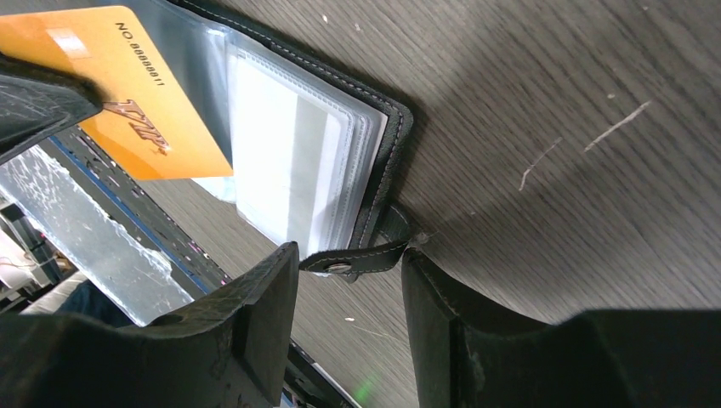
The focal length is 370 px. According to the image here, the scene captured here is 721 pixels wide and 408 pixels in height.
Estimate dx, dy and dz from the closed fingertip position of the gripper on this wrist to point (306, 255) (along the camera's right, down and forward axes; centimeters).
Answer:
(-2.0, 0.4, 2.5)

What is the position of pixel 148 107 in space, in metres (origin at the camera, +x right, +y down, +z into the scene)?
(-0.080, -0.039, 0.141)

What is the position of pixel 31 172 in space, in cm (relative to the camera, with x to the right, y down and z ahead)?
(-39.3, -4.3, 44.1)

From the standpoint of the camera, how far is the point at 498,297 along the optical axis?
141 millimetres

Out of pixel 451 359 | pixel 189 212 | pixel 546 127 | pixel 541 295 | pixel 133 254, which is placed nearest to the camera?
pixel 451 359

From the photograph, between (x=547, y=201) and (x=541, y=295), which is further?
(x=541, y=295)

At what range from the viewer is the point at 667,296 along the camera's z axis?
0.104 metres

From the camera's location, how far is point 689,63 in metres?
0.074

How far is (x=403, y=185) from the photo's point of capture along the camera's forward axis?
13.5cm

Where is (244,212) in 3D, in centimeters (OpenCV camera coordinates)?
(-5.7, 0.2, 18.9)

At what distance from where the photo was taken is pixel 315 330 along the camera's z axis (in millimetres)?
258

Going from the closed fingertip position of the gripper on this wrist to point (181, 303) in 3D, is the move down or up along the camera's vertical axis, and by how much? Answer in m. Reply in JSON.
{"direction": "down", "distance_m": 0.087}

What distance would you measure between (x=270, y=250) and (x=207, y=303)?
0.138 metres

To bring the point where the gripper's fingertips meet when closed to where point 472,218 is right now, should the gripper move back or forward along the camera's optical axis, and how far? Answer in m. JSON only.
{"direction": "back", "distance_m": 0.023}

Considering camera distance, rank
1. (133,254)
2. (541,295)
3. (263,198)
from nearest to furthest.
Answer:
1. (541,295)
2. (263,198)
3. (133,254)

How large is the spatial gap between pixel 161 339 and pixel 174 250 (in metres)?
0.311

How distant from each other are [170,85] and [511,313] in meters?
0.132

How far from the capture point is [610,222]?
0.101 meters

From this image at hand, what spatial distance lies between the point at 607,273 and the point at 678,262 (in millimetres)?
17

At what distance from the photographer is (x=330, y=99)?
4.49 inches

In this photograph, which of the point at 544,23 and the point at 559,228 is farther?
the point at 559,228

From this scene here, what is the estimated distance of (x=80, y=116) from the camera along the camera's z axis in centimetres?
13.7

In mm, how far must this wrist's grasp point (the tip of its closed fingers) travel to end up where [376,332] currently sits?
83

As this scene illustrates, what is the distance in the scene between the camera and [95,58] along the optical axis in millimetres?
123

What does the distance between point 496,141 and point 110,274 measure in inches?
24.10
